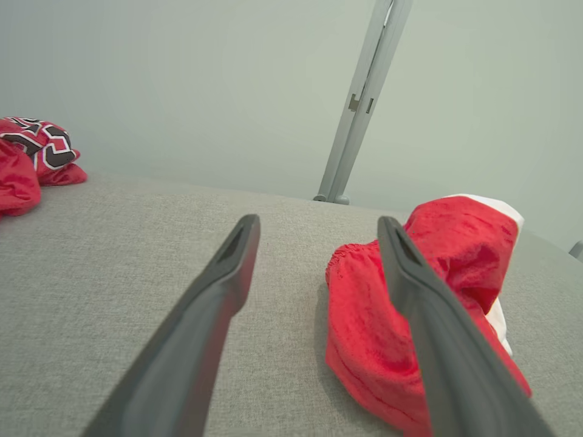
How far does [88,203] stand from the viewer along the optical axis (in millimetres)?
320

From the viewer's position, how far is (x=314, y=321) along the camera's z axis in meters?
0.247

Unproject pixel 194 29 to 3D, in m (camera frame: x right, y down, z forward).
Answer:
(-0.184, -0.357, 0.544)

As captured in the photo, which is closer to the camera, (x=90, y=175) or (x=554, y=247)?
(x=90, y=175)

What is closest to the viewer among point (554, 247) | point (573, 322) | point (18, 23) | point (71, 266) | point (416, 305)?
point (416, 305)

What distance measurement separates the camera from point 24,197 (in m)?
0.281

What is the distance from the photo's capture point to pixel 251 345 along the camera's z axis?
0.218 meters

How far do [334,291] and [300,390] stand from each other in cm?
7.0

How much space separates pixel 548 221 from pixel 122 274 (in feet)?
4.022

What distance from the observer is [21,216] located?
10.92 inches

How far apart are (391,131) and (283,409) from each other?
679mm

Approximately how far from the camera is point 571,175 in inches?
33.50

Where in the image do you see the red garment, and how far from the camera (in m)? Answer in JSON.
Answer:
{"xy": [475, 241], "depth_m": 0.180}

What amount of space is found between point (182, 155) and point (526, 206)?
1.026m

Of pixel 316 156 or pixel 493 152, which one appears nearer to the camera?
pixel 316 156

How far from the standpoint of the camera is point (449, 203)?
0.211m

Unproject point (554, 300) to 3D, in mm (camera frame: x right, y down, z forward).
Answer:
(345, 109, 363)

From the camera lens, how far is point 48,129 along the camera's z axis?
0.317 metres
